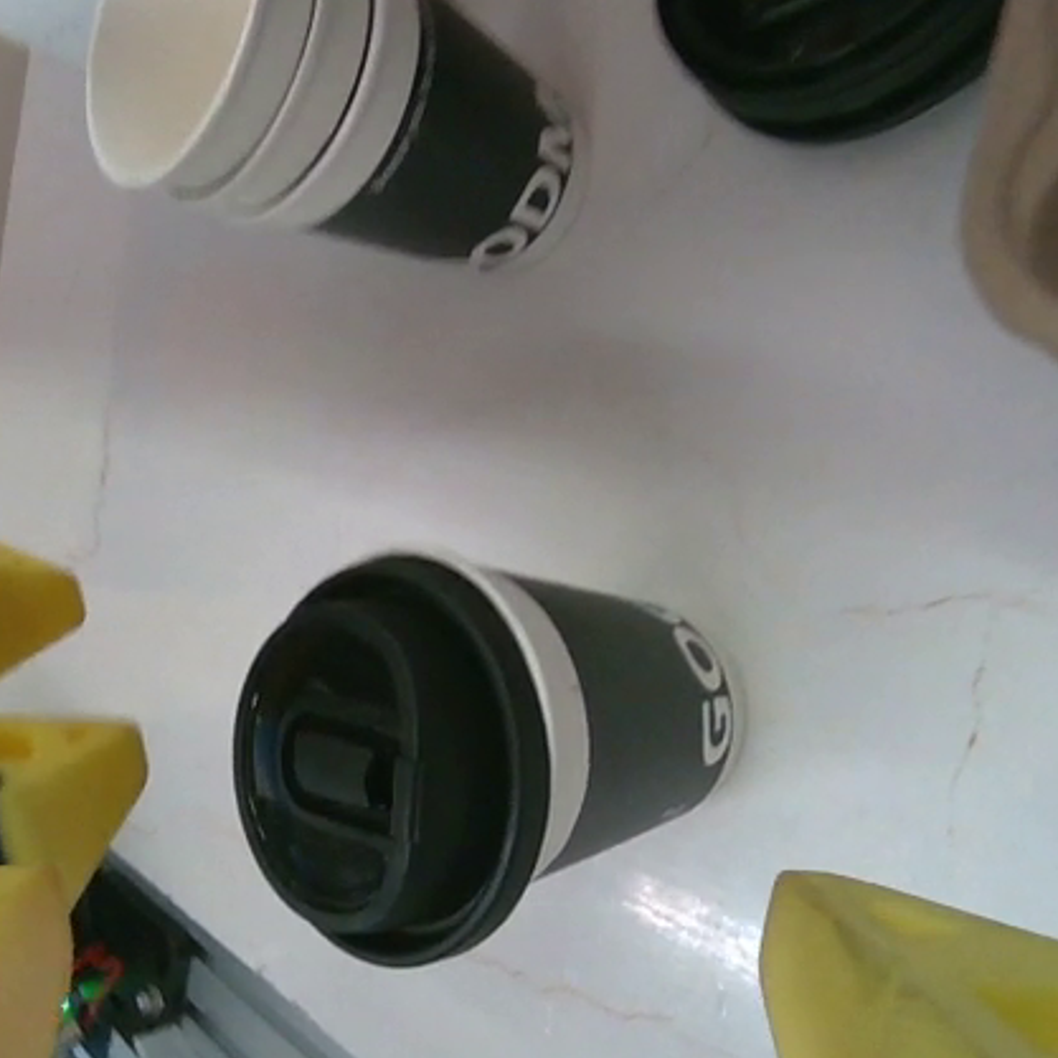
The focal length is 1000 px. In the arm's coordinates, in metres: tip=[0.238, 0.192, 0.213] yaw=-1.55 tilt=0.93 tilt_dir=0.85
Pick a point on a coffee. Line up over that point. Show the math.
Coffee: at (460, 752)
Spot straight below the gripper: (1014, 768)
Error right in the picture ≈ -0.068 m
Error up in the picture ≈ 0.006 m
Picture right, in the arm's axes = (cos(yaw), sin(yaw)) = (cos(-1.55), sin(-1.55)) = (0.021, -1.000)
Picture up, in the arm's axes = (-sin(yaw), cos(yaw)) = (1.000, 0.021)
Move = error right × picture right + error up × picture up = -0.068 × (0.021, -1.000) + 0.006 × (1.000, 0.021) = (0.005, 0.068) m
Goal = tip + move = (0.238, 0.192) + (0.005, 0.068) = (0.243, 0.260) m
Distance to move = √(0.005² + 0.068²) = 0.068 m
Lined up already (within 0.02 m)? 0.068 ≥ 0.02, so no
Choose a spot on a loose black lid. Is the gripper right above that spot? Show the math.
Loose black lid: at (841, 29)
Spot straight below the gripper: (1014, 768)
Error right in the picture ≈ -0.021 m
Error up in the picture ≈ 0.181 m
Picture right, in the arm's axes = (cos(yaw), sin(yaw)) = (cos(-1.55), sin(-1.55)) = (0.021, -1.000)
Picture up, in the arm's axes = (-sin(yaw), cos(yaw)) = (1.000, 0.021)
Move = error right × picture right + error up × picture up = -0.021 × (0.021, -1.000) + 0.181 × (1.000, 0.021) = (0.181, 0.025) m
Goal = tip + move = (0.238, 0.192) + (0.181, 0.025) = (0.419, 0.217) m
Distance to move = √(0.181² + 0.025²) = 0.183 m
Lined up (within 0.02 m)? 0.183 ≥ 0.02, so no
